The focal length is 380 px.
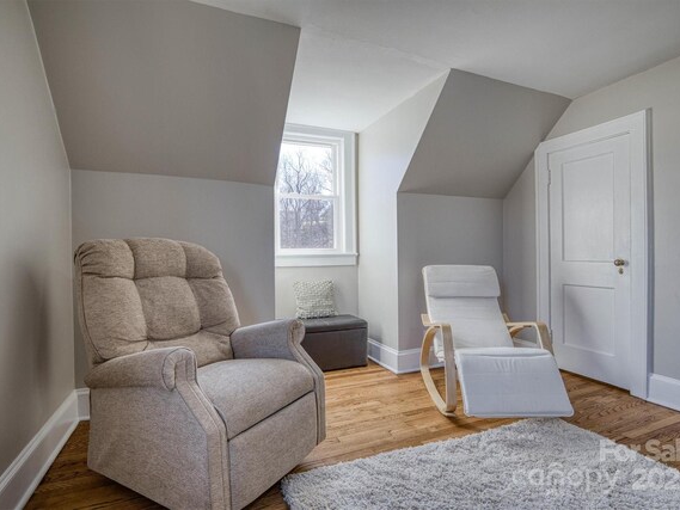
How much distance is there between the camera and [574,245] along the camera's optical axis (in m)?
2.92

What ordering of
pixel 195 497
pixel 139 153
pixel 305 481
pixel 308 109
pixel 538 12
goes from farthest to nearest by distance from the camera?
pixel 308 109
pixel 139 153
pixel 538 12
pixel 305 481
pixel 195 497

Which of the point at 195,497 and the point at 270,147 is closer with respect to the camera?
the point at 195,497

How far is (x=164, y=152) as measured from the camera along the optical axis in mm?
2332

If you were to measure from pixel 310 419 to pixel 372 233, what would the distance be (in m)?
2.02

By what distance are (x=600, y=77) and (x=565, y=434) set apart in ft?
7.61

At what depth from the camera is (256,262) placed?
270cm

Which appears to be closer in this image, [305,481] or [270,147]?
[305,481]

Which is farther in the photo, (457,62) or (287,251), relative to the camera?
(287,251)

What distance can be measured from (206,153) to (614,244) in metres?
2.84

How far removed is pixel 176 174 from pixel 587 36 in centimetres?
257

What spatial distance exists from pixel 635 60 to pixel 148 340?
10.6 ft

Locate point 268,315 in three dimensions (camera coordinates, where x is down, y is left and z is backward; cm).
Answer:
(44, 52, -274)

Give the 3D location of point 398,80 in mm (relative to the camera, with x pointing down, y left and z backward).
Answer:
(-1216, -407, -2638)

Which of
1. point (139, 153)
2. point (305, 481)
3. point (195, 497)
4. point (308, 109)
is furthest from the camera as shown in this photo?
point (308, 109)

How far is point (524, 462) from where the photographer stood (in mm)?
1694

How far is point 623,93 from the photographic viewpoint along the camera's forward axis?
8.55 ft

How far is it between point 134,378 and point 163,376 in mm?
167

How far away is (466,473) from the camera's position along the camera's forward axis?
1616 millimetres

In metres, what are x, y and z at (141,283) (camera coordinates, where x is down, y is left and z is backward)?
(0.14, 0.97, -1.85)

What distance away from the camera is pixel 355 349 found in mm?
3176

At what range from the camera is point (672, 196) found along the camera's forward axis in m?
2.34

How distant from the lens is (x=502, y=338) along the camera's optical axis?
255 cm
